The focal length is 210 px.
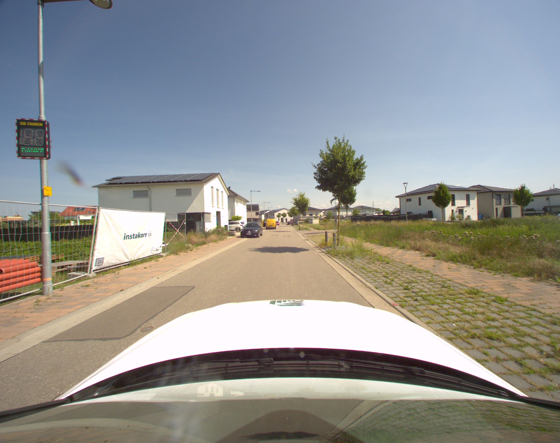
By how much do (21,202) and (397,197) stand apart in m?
56.6

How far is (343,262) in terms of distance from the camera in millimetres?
7461

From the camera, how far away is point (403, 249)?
30.0 feet

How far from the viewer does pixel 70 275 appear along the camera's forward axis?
5.68m

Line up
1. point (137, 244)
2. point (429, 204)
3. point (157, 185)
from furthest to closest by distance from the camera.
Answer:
point (429, 204), point (157, 185), point (137, 244)

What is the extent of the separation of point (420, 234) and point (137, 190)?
24.9 metres

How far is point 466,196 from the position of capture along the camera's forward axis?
4140 centimetres

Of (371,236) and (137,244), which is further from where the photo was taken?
(371,236)

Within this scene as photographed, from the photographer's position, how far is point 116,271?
659cm

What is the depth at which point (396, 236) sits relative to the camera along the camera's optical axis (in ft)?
35.7

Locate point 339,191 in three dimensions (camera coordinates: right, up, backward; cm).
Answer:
(283, 146, -1059)

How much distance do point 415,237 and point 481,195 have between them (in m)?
52.6

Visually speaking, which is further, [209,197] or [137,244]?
[209,197]

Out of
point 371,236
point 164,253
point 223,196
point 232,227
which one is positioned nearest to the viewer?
point 164,253

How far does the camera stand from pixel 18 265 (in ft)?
13.5

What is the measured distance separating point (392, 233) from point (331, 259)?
517cm

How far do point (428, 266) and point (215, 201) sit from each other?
74.9ft

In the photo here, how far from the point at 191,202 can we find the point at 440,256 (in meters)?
21.0

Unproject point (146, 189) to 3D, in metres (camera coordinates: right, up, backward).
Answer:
(-14.13, 3.15, -21.59)

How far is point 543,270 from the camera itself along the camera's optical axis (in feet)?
15.1

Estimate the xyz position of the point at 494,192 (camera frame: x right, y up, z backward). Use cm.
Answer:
(4494, 592, -4472)

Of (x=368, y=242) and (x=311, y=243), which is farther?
(x=311, y=243)

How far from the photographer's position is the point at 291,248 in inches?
472
